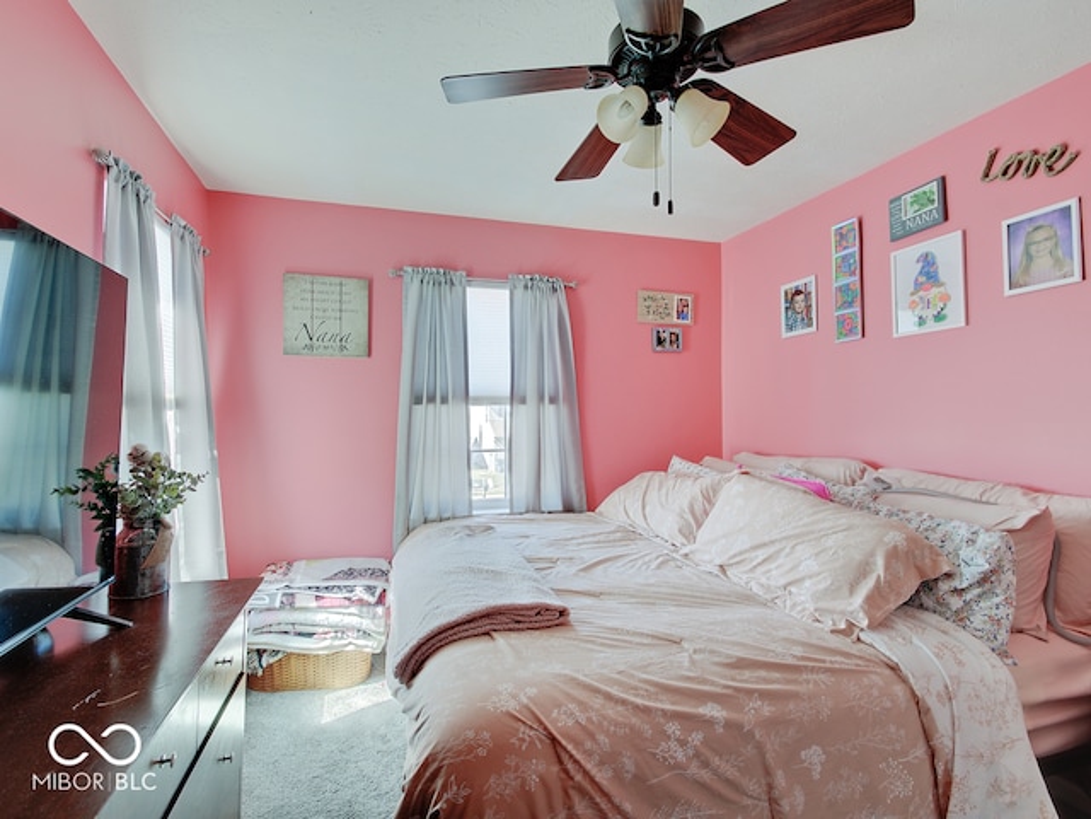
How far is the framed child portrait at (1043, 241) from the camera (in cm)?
182.9
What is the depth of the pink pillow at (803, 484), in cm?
217.6
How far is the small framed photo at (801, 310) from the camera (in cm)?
292.4
